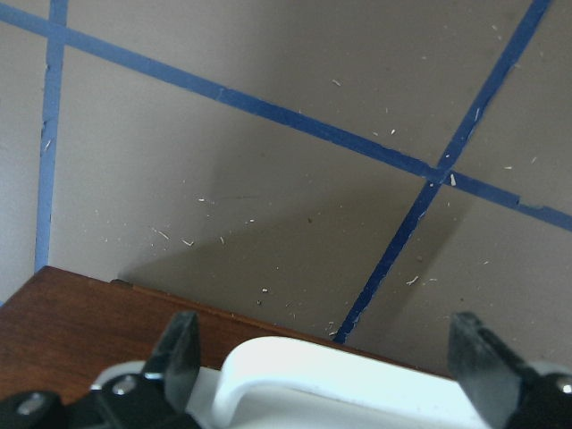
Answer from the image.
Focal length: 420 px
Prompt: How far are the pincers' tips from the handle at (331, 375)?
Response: approximately 5.5cm

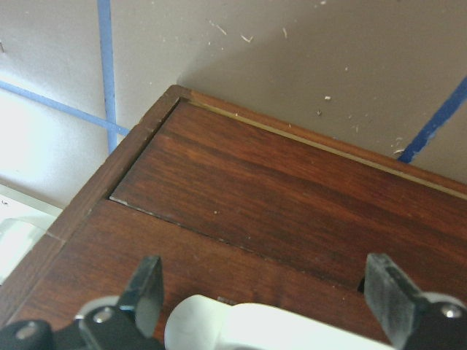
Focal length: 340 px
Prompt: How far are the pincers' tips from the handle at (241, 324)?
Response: approximately 3.2cm

